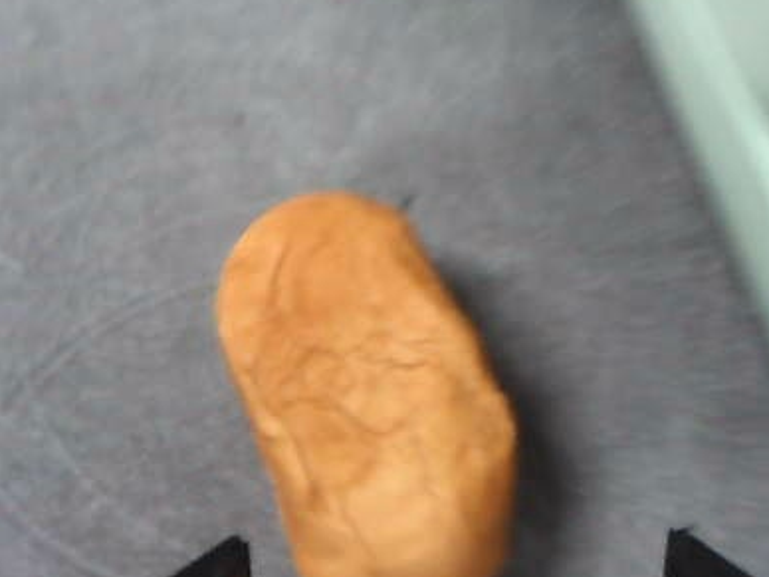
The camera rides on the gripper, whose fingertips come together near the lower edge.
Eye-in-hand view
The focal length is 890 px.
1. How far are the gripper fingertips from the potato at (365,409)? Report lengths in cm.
5.0 centimetres
